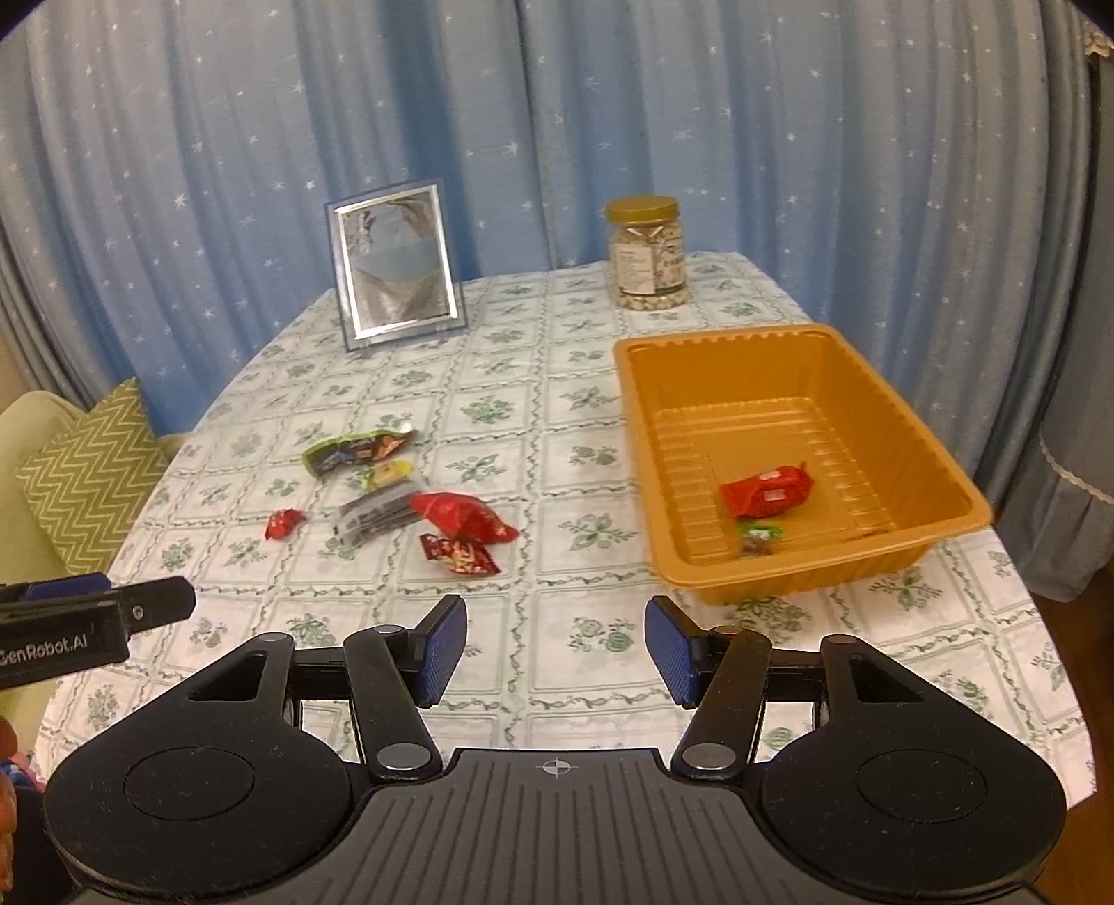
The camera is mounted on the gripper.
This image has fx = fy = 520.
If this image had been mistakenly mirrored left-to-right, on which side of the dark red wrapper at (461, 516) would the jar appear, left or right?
left

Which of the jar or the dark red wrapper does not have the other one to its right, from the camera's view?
the jar

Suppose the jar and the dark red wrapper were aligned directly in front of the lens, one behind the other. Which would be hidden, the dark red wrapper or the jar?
the jar

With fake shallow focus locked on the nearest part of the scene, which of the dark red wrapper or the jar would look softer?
the jar

